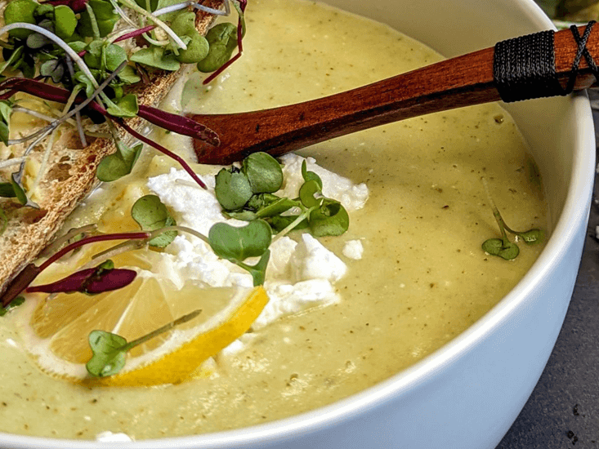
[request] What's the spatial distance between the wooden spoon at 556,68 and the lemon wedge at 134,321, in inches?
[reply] approximately 4.0 in
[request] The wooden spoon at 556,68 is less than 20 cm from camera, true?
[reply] no
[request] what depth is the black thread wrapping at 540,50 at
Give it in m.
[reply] approximately 0.329 m
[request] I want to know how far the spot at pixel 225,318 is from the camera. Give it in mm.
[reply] approximately 317 mm
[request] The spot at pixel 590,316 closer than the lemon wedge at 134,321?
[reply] no
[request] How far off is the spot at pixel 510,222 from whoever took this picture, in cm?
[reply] approximately 35.2 cm
